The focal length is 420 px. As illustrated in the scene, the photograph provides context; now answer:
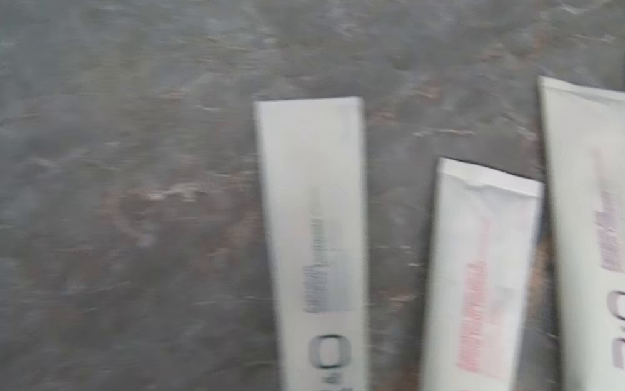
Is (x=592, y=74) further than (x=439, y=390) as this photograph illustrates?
Yes

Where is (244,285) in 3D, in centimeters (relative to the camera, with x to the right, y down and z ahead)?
(-2.8, 3.7, 18.1)

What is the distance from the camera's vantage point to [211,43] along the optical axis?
0.225m

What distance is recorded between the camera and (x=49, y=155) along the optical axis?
0.670 feet

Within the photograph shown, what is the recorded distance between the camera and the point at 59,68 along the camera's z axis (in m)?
0.220

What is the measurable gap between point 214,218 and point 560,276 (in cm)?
15.2

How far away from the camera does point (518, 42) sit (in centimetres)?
22.3

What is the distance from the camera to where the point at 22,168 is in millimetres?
202

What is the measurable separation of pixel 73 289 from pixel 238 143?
0.294 ft

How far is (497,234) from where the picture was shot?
0.174 meters

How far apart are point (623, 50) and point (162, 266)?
25.6 centimetres

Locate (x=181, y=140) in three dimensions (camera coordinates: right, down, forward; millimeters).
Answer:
(-58, -22, 206)

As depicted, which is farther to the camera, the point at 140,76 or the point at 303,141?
the point at 140,76

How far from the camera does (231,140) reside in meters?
0.206

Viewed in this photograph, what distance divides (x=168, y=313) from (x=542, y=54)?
219 mm

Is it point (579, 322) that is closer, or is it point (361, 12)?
point (579, 322)

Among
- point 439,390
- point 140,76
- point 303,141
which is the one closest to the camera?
point 439,390

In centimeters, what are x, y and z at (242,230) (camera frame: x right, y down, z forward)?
(-3.0, 1.5, 19.0)

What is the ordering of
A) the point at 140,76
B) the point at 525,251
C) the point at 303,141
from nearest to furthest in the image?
the point at 525,251
the point at 303,141
the point at 140,76

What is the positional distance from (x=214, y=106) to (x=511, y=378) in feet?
0.564

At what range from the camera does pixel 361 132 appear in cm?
20.5

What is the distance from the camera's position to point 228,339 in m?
0.173
